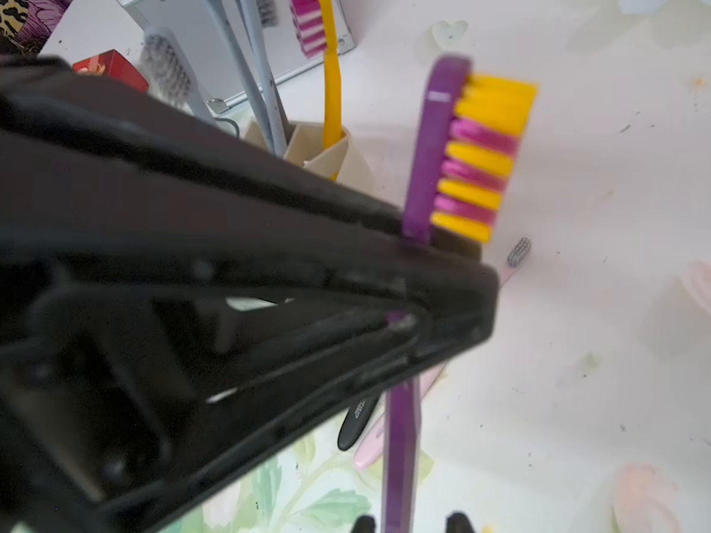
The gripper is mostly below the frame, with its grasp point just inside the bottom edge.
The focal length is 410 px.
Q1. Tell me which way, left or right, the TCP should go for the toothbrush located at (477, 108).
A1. Right.

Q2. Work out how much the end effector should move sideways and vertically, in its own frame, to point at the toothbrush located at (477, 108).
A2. Right by 1.1 cm, up by 8.4 cm.

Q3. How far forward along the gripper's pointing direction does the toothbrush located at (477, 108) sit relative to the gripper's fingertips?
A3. Roughly 1.3 cm.

